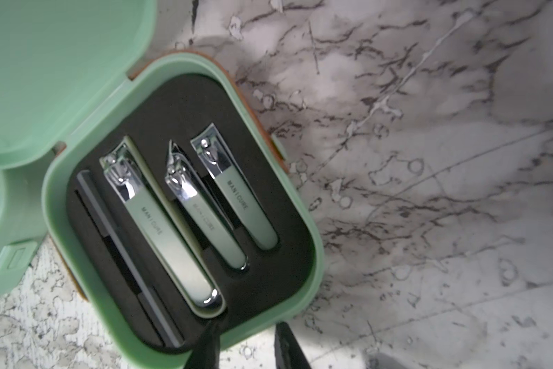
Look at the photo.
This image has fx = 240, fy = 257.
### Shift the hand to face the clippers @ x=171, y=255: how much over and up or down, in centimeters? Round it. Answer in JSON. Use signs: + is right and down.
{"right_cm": -4, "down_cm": -2}

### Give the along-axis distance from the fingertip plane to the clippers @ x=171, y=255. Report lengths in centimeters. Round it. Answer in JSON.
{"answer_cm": 2}

